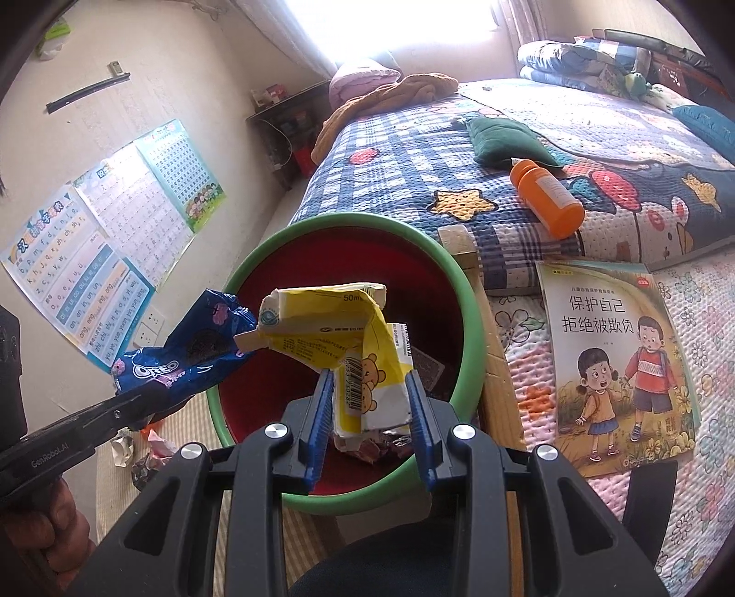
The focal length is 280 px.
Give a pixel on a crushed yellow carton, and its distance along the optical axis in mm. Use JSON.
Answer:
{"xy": [335, 321], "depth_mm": 140}

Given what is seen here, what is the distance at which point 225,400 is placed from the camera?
0.764 feet

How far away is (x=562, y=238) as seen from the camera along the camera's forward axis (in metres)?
0.30

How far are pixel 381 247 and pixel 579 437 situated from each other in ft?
0.88

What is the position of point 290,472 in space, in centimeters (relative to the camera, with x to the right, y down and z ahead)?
(-2.1, 4.4, 6.5)

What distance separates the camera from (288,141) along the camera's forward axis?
1985mm

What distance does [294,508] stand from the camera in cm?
14.8

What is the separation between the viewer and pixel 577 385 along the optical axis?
0.22 m

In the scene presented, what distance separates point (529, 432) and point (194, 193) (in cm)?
156.8

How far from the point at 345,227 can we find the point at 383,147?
0.50 m

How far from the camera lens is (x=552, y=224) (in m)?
0.28

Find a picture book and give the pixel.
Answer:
[616,358]

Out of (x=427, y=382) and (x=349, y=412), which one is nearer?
(x=349, y=412)

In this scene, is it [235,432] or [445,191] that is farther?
[445,191]

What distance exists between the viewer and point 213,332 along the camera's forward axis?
17.7cm

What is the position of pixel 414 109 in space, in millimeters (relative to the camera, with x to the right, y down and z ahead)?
(181, -788, 900)

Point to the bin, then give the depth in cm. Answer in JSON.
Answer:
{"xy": [465, 288], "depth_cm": 17.8}

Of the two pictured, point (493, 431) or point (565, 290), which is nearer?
point (493, 431)

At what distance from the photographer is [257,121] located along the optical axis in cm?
178.7

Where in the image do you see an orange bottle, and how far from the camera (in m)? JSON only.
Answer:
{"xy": [547, 196], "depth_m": 0.276}

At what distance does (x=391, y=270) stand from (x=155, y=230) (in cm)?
114.7
